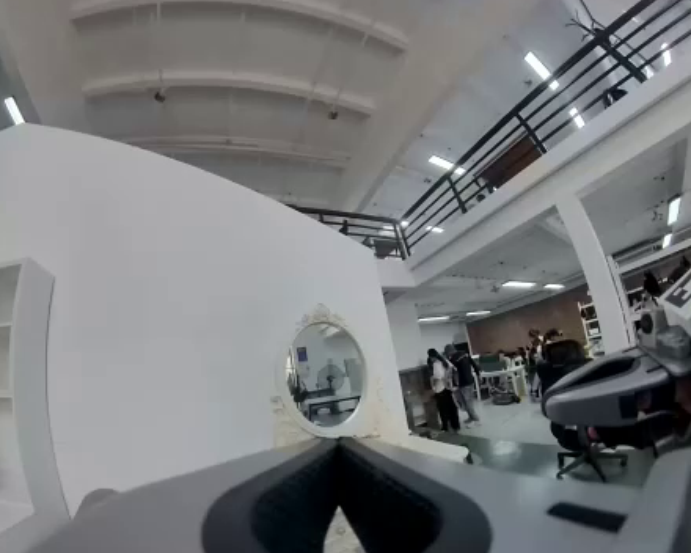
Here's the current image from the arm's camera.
For my depth test, please say which of the surface at [493, 347] and the surface at [429, 250] is the farther object.
A. the surface at [493, 347]
B. the surface at [429, 250]
A.
what is distance of the surface at [322, 214] to the camera
A. 4.06 m
B. 2.82 m
A.
camera to the surface at [222, 225] distance pls
A. 0.20 m
B. 1.32 m
C. 0.71 m
D. 0.38 m
B.
Tell me the distance from the viewpoint to the surface at [164, 161].
A. 2.63 m
B. 1.34 m
B.
